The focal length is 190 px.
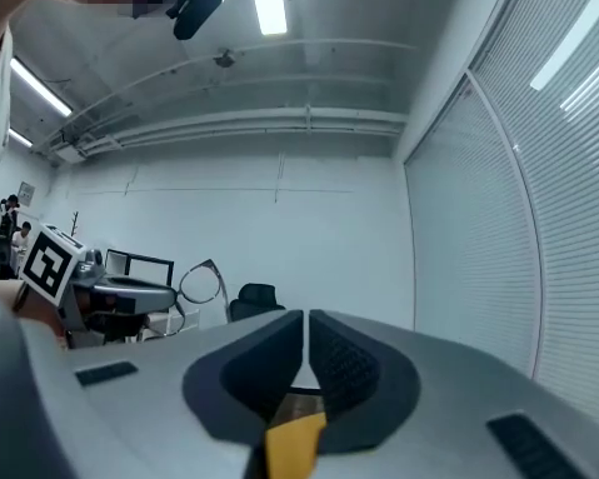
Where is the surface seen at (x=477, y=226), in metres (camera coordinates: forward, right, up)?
(0.794, 0.969, 0.041)

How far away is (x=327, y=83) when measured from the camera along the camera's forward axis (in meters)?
1.999

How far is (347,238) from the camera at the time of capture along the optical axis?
1886 millimetres

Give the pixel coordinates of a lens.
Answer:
[199,279]

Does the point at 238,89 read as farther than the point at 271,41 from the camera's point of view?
Yes

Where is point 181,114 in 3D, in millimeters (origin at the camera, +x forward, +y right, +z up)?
(2324, -1898, 1924)

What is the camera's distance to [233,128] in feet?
5.899

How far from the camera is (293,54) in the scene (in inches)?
66.39

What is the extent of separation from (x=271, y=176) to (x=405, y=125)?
5.213 feet

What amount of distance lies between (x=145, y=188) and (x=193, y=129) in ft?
4.130

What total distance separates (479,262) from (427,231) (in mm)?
592

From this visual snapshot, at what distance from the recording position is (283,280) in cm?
187.5

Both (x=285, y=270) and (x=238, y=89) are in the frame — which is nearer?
(x=285, y=270)

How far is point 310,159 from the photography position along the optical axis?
213.4 cm

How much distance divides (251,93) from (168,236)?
2.281m

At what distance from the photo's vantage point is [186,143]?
7.867 ft

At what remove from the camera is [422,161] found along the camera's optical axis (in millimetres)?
1349

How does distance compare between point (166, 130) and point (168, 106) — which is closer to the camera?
point (166, 130)
